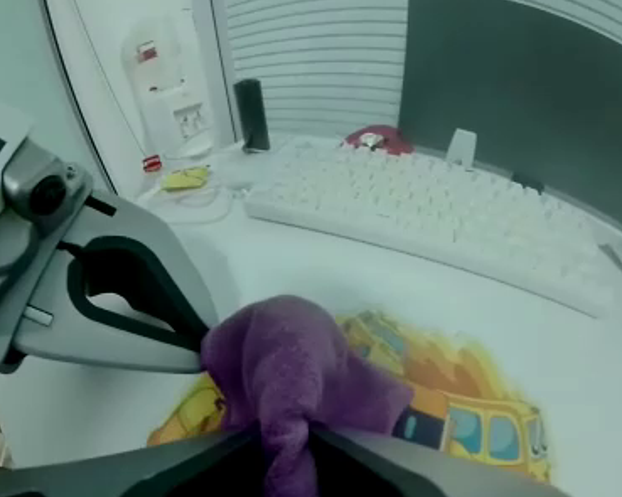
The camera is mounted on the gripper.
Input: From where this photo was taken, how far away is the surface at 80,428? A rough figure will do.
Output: Looks like 9cm.
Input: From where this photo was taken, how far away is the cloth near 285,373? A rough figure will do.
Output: Looks like 10cm.
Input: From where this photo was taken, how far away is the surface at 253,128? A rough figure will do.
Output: Looks like 41cm.
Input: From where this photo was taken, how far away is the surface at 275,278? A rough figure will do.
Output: Looks like 19cm.
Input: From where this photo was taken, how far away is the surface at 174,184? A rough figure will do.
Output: Looks like 33cm.
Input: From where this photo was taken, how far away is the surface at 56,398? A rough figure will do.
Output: Looks like 10cm.
